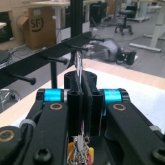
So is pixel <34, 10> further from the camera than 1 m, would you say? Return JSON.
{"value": true}
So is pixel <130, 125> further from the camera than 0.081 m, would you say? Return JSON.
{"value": false}
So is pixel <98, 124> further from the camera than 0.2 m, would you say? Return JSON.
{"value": false}
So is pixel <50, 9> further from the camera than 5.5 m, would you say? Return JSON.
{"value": false}
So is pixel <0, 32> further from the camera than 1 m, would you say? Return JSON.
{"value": true}
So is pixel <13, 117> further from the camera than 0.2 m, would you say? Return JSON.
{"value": true}
